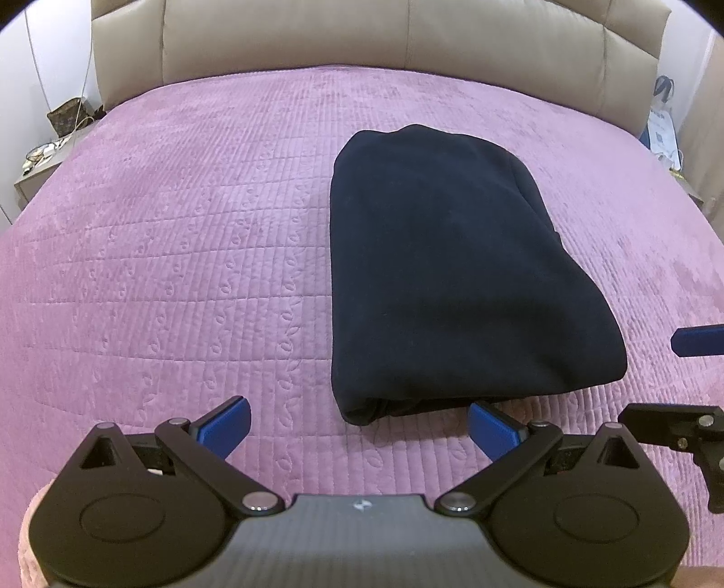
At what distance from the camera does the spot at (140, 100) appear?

~63.1 centimetres

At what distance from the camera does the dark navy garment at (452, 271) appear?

~26.2 centimetres

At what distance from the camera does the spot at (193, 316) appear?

~31.1 centimetres

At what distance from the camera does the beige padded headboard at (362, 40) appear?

~64.4 centimetres

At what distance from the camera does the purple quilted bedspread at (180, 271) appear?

~33.9 centimetres

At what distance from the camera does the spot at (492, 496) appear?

~6.2 centimetres

